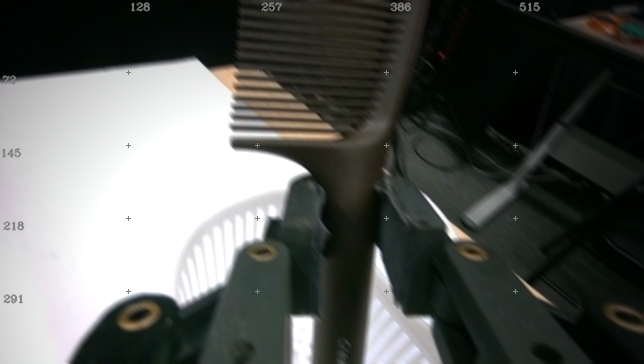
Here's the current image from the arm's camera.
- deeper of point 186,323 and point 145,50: Point 145,50.
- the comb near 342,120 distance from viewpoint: 8.2 cm.
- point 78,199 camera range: 26.6 cm.
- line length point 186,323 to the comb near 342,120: 5.6 cm.
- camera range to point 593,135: 120.7 cm.
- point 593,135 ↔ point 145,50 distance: 147.4 cm.
